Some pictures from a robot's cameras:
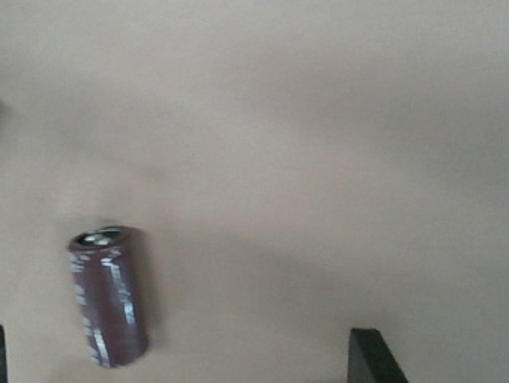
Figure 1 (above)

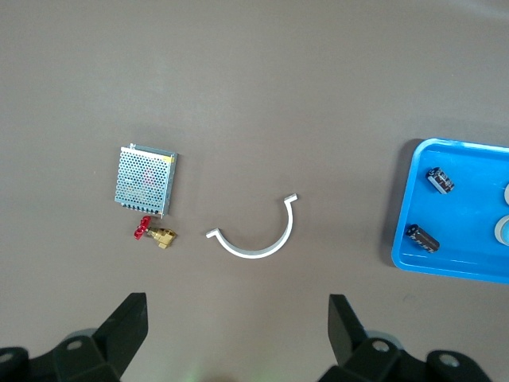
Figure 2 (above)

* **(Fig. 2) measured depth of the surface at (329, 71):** 583 millimetres
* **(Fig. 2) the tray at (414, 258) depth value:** 630 millimetres
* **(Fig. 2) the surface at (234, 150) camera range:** 615 millimetres
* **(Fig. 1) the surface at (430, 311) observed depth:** 284 millimetres
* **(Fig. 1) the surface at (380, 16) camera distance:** 245 millimetres
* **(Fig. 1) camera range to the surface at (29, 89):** 270 millimetres
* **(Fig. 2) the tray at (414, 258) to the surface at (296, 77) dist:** 434 millimetres
